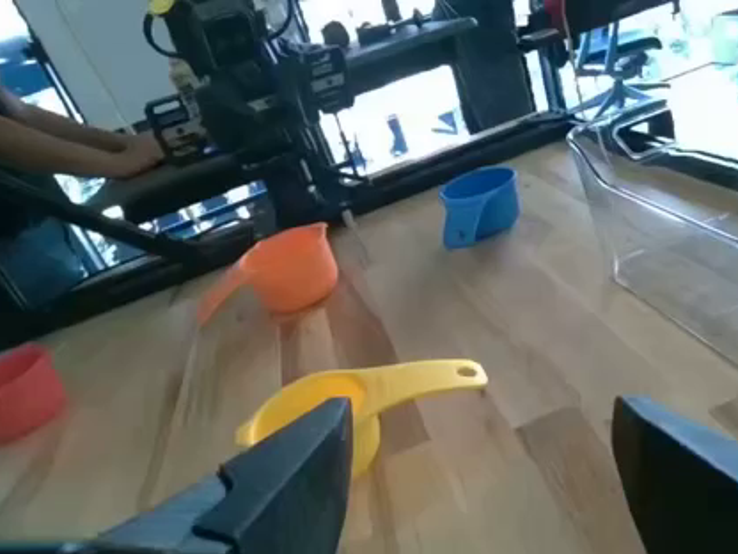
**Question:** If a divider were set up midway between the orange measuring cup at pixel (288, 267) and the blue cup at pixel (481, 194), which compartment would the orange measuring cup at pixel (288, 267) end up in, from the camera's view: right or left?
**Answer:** left

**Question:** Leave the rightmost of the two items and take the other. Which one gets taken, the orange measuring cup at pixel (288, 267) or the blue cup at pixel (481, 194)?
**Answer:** the orange measuring cup

